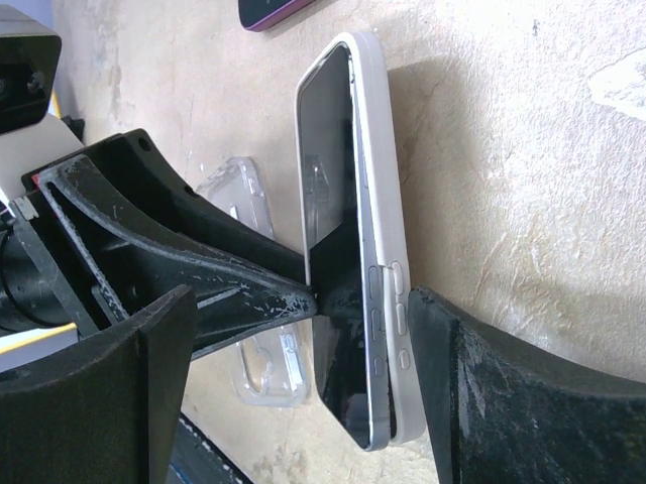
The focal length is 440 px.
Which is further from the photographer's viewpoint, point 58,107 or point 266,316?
point 58,107

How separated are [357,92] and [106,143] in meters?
0.126

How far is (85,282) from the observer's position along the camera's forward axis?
178 mm

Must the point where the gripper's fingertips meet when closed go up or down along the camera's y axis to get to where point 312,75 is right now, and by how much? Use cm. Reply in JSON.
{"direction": "up", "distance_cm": 8.5}

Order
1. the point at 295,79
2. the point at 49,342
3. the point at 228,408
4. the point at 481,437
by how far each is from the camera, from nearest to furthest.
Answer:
1. the point at 481,437
2. the point at 295,79
3. the point at 228,408
4. the point at 49,342

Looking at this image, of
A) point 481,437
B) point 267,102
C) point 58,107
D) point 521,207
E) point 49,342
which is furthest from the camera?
point 58,107

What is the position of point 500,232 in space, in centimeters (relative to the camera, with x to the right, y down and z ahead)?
(6.0, -0.3, 15.2)

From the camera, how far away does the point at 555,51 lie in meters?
0.132

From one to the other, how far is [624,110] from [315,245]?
0.117 metres

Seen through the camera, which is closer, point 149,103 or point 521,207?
point 521,207

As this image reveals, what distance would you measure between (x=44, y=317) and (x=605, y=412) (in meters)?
0.225

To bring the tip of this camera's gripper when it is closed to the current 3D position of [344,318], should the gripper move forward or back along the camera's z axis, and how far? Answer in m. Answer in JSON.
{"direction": "forward", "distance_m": 0.019}

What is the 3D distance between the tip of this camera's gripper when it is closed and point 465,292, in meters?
0.062

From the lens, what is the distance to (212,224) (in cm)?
21.3

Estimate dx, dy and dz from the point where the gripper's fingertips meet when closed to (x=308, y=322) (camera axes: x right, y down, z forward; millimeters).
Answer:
(-1, 26, 90)

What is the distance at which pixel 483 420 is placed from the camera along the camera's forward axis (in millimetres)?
87

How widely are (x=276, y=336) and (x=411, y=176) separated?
0.137m

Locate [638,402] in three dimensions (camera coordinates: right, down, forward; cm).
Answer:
(3.4, 1.7, 4.7)

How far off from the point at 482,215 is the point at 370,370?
0.218 ft

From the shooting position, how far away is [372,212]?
146 mm

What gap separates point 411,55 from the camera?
17.0cm

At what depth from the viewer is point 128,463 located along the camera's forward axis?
0.295ft

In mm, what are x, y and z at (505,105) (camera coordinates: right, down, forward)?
(59, -44, 145)

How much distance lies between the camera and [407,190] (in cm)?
17.9

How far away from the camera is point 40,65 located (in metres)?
0.174

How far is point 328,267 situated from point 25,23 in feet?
0.500

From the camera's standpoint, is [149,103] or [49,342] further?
[49,342]
